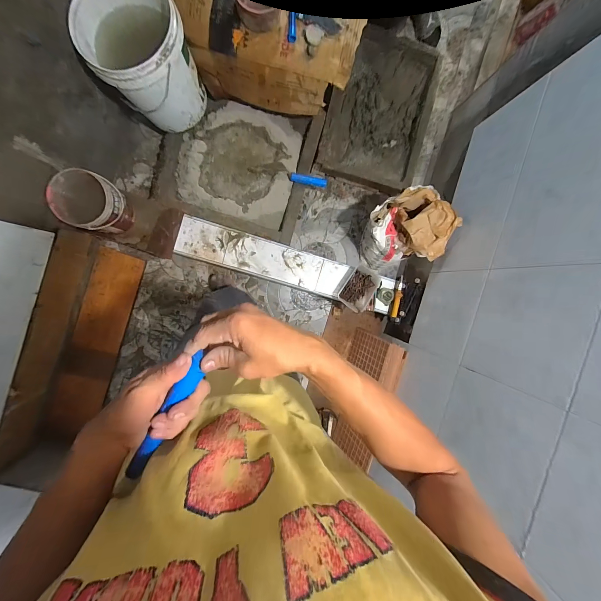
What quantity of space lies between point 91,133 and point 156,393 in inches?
46.20

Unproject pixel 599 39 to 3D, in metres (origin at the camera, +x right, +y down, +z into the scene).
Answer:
(0.729, -0.636, 0.670)

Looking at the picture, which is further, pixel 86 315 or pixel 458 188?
pixel 86 315

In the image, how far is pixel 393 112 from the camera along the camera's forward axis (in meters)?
1.251

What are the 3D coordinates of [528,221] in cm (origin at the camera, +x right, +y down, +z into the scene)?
(59.6, -20.7, 72.0)

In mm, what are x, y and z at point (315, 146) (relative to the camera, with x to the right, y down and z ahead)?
(65, -648, 1156)

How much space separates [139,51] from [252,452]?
49.84 inches

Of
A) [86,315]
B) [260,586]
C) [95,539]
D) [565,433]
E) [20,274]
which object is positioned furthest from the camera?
[86,315]

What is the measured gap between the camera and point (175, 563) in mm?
187

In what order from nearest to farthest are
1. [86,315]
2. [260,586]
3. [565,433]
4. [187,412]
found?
[260,586]
[187,412]
[565,433]
[86,315]

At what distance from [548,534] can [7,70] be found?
5.220 ft

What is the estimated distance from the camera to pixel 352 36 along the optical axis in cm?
92.8

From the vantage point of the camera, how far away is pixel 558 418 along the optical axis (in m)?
0.528

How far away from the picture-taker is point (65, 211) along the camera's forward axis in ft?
2.957

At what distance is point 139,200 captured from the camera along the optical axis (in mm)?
1047

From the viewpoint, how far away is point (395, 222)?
1031 millimetres

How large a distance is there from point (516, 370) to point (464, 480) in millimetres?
477

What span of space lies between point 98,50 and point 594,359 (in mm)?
1500

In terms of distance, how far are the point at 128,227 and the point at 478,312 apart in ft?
3.968

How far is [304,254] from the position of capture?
113.8cm

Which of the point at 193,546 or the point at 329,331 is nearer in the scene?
the point at 193,546

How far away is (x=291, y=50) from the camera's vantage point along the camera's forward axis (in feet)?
2.994

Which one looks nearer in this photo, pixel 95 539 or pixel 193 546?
pixel 193 546
